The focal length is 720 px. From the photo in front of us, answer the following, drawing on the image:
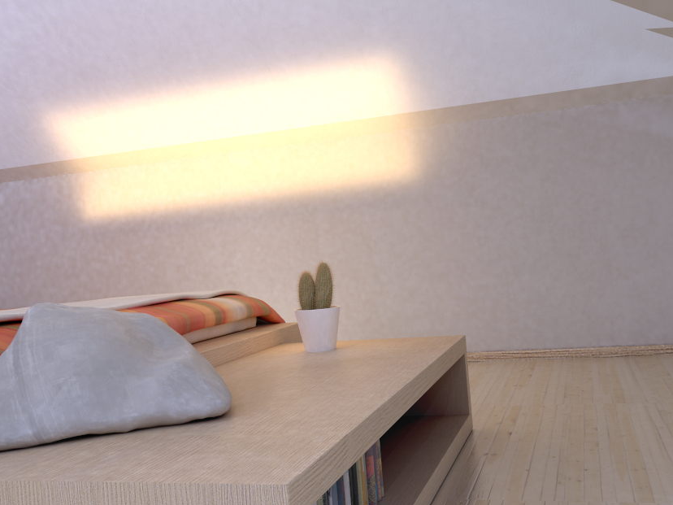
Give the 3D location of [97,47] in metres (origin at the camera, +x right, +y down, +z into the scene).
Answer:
(-1.24, -1.06, 3.79)

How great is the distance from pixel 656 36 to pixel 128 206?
300 centimetres

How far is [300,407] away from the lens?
139cm

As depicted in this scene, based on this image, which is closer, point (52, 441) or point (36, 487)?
point (36, 487)

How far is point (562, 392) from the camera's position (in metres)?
2.76

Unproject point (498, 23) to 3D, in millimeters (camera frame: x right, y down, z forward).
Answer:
(747, -1052, 3297)

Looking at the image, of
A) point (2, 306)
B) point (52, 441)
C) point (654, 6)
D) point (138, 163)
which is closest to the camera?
point (52, 441)

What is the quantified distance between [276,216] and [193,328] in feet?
6.41

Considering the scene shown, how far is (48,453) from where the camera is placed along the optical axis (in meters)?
1.19

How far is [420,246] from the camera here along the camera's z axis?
12.4 feet

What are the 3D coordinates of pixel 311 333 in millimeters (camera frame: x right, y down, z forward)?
(-75, 245, 2202)

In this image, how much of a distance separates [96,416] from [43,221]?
3597mm

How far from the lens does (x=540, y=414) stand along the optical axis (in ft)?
7.99

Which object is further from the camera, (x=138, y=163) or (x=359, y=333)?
(x=138, y=163)

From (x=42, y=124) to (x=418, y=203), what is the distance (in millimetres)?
2234

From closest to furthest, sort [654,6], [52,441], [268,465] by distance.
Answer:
1. [268,465]
2. [52,441]
3. [654,6]

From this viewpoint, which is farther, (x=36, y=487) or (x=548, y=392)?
(x=548, y=392)

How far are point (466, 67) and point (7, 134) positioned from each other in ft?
8.93

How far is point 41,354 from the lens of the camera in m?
1.37

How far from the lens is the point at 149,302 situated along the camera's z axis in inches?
85.3

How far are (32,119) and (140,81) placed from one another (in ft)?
2.59

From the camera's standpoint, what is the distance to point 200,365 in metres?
1.44

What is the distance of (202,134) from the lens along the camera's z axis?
4071 mm
